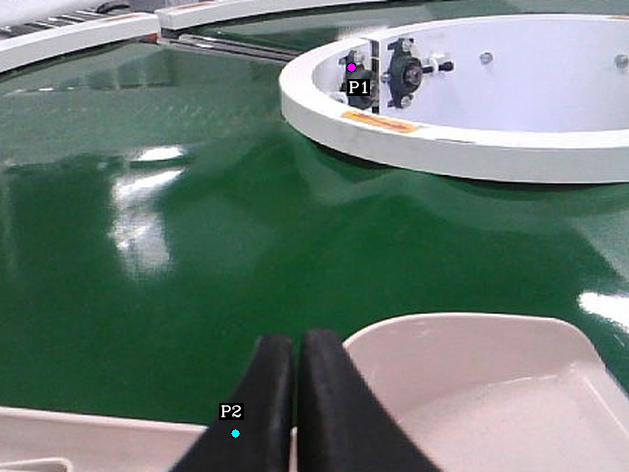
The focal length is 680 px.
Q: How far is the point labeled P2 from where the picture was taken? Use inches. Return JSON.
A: {"answer_in": 3.3}
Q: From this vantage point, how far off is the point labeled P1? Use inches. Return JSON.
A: {"answer_in": 37.1}
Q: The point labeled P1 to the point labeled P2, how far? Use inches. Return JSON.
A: {"answer_in": 35.4}
